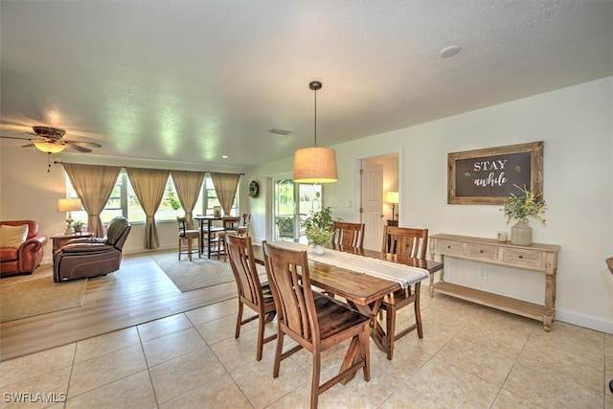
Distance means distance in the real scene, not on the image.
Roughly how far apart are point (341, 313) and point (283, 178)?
5125 millimetres

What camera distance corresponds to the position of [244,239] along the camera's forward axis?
1.94 m

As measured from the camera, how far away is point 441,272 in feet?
11.2

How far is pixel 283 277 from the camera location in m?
1.61

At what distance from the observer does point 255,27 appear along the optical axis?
5.08 feet

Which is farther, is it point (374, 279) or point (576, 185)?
point (576, 185)

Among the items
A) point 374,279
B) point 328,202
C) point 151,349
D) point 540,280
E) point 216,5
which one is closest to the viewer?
point 216,5

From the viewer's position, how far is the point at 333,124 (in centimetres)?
354

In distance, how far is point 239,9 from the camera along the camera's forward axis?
1.40 meters

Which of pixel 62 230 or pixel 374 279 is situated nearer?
pixel 374 279

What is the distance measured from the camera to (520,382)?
1.76 m

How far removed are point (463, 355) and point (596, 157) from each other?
88.3 inches

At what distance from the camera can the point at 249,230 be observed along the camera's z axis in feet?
26.0

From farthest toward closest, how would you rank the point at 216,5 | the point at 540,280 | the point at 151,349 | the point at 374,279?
the point at 540,280 → the point at 151,349 → the point at 374,279 → the point at 216,5

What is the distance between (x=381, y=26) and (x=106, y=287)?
4709 millimetres

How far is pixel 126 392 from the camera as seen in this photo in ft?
5.64

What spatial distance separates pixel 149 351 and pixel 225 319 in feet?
2.43

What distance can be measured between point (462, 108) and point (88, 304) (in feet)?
17.0

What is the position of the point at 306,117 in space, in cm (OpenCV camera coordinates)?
(1, -113, 323)

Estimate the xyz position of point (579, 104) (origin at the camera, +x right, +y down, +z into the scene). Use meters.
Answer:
(2.65, -0.97, 2.42)

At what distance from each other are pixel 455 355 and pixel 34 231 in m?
6.95

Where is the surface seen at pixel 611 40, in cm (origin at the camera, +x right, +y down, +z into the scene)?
(212, -114, 173)

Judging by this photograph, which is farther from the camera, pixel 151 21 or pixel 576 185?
pixel 576 185
